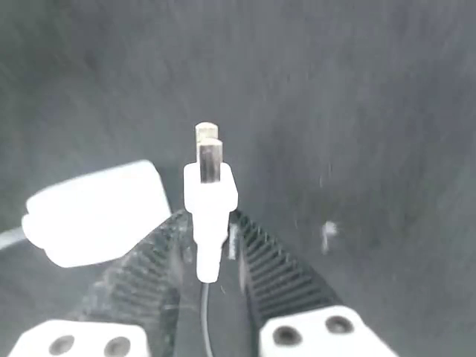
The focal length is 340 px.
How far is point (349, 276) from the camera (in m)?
0.174
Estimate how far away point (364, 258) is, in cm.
17.2
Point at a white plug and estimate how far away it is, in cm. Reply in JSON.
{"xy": [210, 193], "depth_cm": 11.4}
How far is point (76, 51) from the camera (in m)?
0.136
